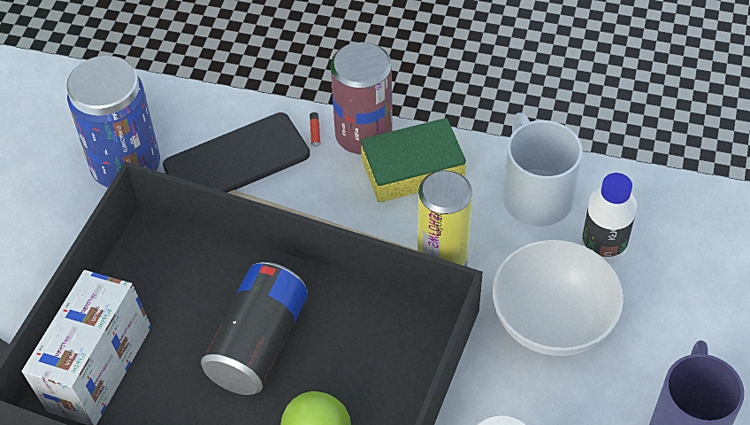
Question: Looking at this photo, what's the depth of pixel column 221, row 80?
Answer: 2.38 m.

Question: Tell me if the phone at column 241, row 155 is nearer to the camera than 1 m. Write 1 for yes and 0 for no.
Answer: 0

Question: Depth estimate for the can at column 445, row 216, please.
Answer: 1.24 m.

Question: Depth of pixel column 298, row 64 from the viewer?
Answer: 2.40 m.

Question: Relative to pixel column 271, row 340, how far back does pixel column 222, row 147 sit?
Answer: 0.20 m.

